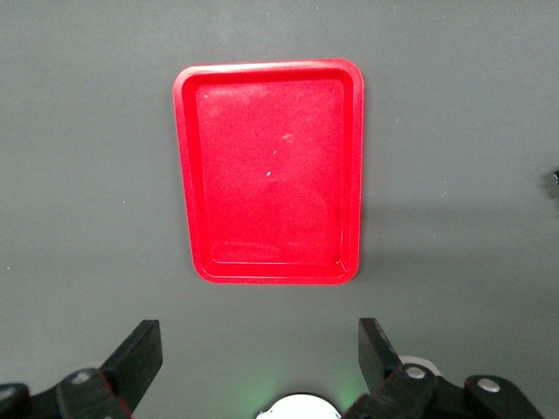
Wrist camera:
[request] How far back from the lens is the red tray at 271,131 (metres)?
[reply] Roughly 0.505 m.
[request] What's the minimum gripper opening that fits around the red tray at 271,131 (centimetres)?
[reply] About 26.3 cm.
